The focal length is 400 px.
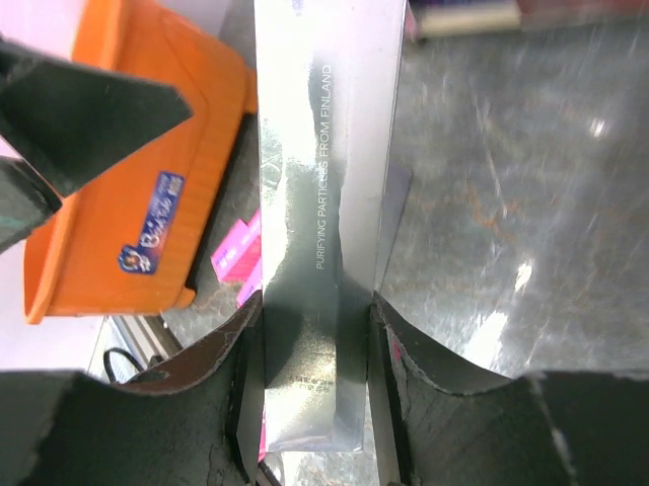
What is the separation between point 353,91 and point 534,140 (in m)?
0.206

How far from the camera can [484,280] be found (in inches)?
10.61

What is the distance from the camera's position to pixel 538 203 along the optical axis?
0.826ft

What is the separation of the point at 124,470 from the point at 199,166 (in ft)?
1.403

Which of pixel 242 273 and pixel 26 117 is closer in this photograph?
pixel 26 117

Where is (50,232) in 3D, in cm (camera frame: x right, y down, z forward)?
(-40.4, -1.7, 58.2)

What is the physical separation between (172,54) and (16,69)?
0.260 metres

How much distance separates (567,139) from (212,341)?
0.251 m

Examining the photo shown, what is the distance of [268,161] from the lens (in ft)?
0.358

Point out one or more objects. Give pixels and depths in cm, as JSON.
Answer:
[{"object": "silver-grey toothpaste box", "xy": [319, 204], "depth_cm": 11.3}]

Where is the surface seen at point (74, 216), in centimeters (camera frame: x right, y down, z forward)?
(-23.4, -2.6, 37.1)

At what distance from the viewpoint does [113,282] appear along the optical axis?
0.426 metres

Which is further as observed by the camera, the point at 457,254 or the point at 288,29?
the point at 457,254

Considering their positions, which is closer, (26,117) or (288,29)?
(288,29)

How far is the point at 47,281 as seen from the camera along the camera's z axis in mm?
381

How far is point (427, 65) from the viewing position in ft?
1.056

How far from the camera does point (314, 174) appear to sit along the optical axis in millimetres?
110

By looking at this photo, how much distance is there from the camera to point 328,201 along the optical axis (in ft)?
0.370
